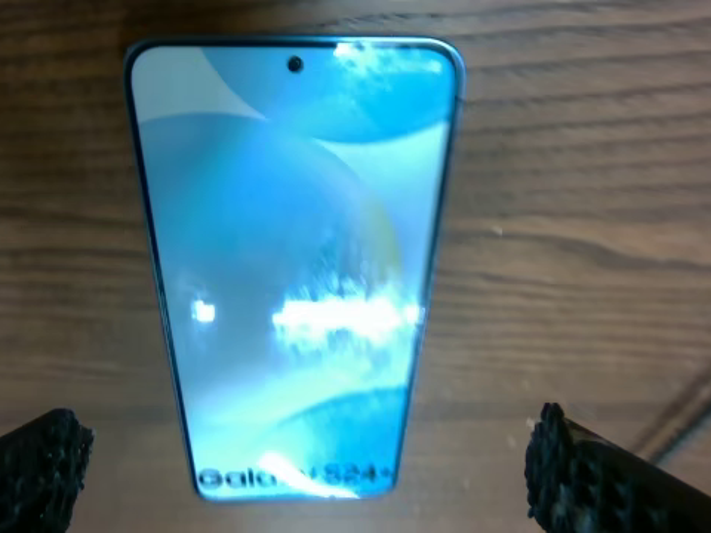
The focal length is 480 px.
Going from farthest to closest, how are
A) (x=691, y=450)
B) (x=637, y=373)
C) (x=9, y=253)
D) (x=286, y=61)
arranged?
1. (x=691, y=450)
2. (x=637, y=373)
3. (x=9, y=253)
4. (x=286, y=61)

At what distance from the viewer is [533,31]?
0.116 m

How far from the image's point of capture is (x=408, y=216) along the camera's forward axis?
126 millimetres

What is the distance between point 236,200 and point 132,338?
6.2 cm

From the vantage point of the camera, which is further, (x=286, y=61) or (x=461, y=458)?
(x=461, y=458)

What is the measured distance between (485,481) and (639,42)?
0.544 ft

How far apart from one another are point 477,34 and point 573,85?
2.9 centimetres

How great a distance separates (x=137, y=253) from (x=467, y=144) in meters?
0.094

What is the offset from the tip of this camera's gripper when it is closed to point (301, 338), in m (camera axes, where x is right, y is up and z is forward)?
(-0.007, 0.013, 0.047)

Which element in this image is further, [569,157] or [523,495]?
[523,495]

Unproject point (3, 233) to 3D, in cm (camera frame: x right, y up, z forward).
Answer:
(-9.5, 0.9, 12.1)

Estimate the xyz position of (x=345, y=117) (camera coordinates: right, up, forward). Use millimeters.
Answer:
(-2, 34, 111)

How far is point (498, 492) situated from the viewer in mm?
208

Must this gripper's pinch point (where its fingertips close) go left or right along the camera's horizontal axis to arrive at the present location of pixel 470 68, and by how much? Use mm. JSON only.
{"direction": "right", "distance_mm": 37}

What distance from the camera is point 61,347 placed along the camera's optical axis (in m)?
0.142

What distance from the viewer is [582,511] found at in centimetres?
8.5

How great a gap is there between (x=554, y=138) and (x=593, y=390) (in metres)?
0.101

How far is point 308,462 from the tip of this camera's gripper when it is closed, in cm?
8.3

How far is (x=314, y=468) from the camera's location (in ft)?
0.561

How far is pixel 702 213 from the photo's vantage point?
15.0 cm

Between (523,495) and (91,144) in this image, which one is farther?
(523,495)

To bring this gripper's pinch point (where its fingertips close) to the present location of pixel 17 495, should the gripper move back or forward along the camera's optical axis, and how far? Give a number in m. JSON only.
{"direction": "back", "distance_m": 0.023}

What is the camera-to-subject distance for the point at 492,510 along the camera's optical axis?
0.215 meters

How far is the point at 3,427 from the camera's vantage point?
156mm

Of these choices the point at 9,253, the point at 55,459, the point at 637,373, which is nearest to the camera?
the point at 55,459

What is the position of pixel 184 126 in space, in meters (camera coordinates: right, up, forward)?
(-0.039, 0.032, 0.106)
